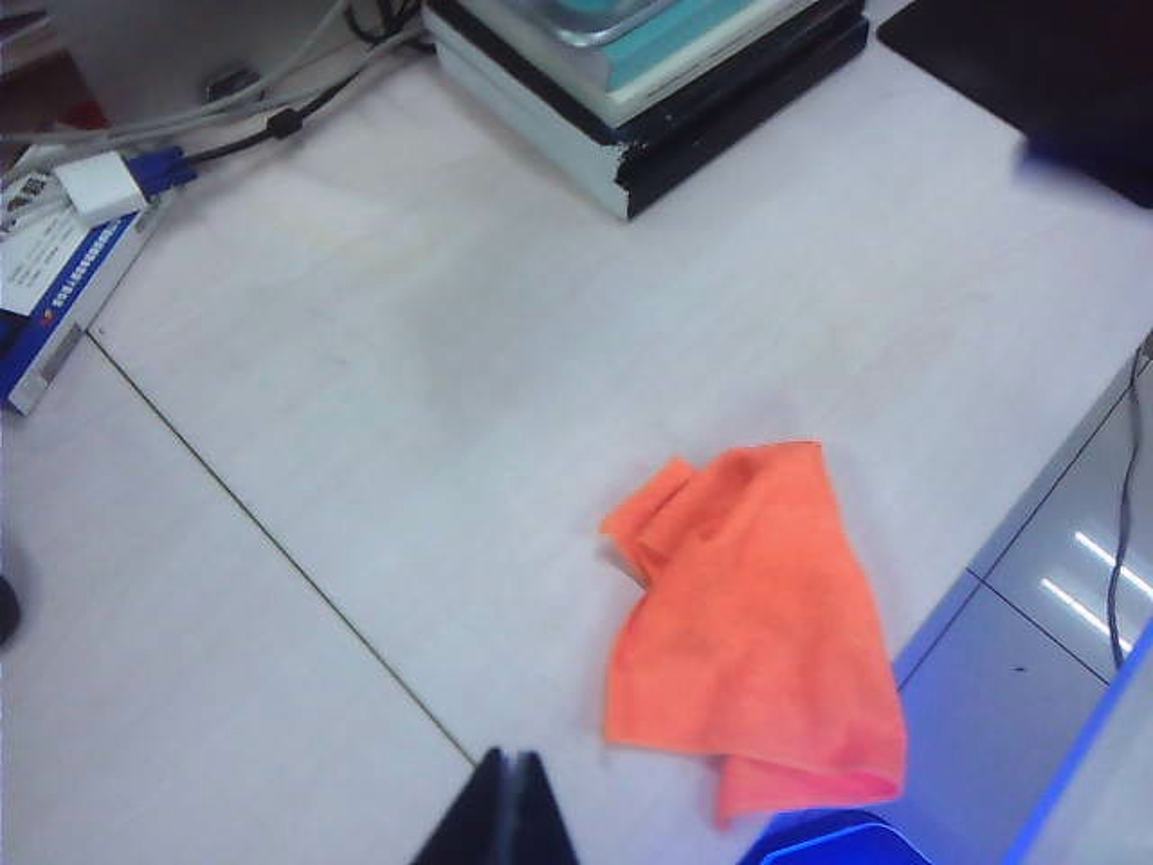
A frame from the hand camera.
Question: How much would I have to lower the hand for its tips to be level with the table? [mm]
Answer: 354

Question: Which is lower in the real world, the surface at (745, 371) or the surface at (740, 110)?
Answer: surface at (745, 371)

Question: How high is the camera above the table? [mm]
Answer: 457

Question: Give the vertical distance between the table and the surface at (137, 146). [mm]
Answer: 32

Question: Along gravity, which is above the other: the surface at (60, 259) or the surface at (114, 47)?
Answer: surface at (114, 47)

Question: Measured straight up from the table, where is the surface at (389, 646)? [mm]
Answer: 0

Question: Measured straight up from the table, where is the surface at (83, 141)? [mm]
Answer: 37

